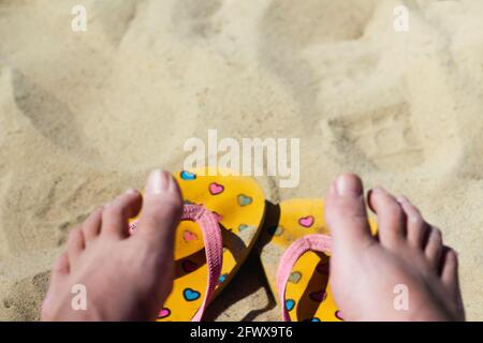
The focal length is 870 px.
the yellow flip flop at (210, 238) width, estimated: 100 mm
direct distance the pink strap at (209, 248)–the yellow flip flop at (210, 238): 10 mm
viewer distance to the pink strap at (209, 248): 696 mm
